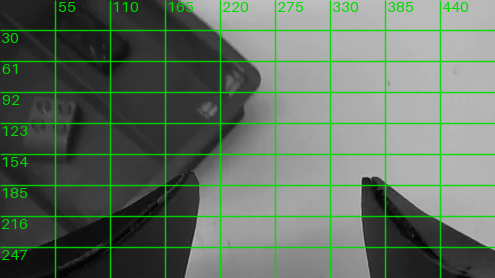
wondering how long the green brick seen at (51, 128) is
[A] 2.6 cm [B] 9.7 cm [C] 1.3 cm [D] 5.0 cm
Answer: D
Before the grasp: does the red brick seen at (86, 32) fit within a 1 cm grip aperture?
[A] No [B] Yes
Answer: A
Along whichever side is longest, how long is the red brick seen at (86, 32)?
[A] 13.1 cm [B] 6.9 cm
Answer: B
